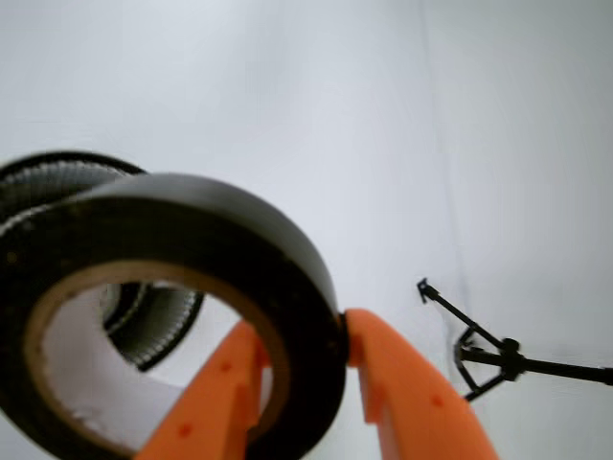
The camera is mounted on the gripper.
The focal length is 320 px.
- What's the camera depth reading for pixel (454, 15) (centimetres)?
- 49.7 cm.
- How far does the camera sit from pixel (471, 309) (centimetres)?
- 53.3 cm.
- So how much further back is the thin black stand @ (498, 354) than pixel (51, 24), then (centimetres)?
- 23.3 cm.
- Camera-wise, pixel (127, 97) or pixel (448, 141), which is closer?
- Pixel (127, 97).
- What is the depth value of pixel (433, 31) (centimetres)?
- 51.8 cm.
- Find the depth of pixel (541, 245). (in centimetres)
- 46.5 cm.
